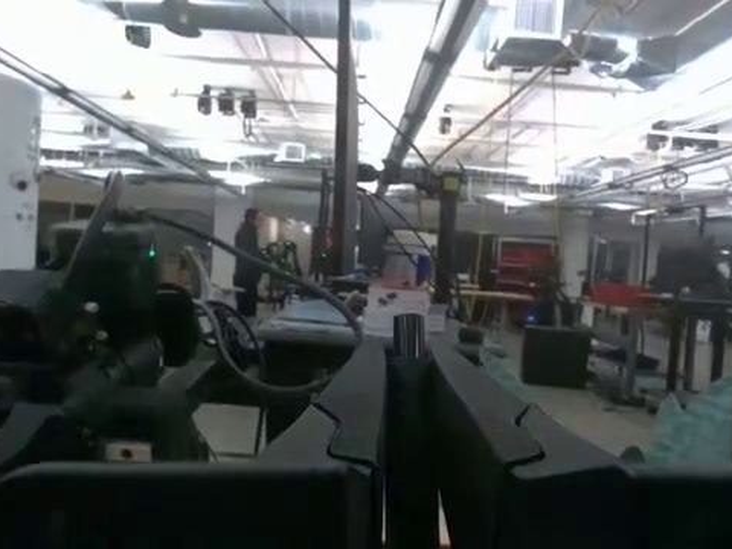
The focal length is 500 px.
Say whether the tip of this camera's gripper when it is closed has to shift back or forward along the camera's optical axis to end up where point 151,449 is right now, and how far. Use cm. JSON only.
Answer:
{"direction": "forward", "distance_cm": 13.6}

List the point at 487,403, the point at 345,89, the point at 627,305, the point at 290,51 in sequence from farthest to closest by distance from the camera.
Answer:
the point at 627,305 > the point at 290,51 > the point at 345,89 > the point at 487,403

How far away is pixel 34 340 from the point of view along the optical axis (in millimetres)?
256

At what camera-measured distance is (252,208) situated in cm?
481.7

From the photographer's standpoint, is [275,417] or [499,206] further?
[499,206]

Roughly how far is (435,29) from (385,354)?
11.193 ft

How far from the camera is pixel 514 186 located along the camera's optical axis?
4.840 meters

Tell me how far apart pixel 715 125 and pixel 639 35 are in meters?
1.631

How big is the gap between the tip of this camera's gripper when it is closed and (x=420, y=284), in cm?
98.1

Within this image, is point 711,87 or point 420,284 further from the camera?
point 711,87

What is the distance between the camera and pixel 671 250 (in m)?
4.672

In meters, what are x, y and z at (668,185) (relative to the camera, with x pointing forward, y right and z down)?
(4.816, 2.938, -0.867)

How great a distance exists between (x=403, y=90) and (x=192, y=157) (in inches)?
86.80

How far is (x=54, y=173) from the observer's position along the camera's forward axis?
4517 millimetres

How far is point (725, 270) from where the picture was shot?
4714mm

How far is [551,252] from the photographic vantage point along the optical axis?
190.38 inches

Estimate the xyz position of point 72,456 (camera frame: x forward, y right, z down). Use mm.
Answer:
(238, -145, 90)

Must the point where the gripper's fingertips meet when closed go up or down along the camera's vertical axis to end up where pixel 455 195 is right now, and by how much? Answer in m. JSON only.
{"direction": "up", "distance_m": 0.225}

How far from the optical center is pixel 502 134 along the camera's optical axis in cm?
480.3

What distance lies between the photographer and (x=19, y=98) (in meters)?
3.757

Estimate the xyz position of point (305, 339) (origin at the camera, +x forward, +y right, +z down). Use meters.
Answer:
(0.855, -0.105, 0.112)

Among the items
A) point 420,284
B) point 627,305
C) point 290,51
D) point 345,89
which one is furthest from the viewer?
point 627,305

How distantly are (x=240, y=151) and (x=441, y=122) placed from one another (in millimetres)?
1945

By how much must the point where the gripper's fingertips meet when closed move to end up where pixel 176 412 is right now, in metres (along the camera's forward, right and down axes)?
(0.148, -0.109, 0.053)

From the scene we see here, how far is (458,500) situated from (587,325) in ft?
16.880

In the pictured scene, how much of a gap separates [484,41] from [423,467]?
3792mm
